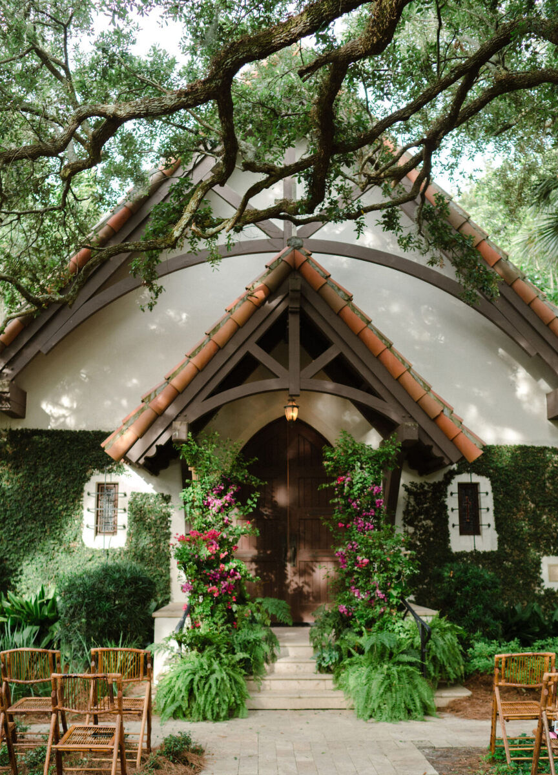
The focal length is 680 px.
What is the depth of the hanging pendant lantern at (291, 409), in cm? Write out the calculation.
Endpoints: (291, 396), (291, 421)
Real span ≈ 33.1 cm
Span in the image = 421 - 396 = 25 px
Depth = focal length × real span / span in the image = 680 × 33.1 / 25 = 900.3 cm
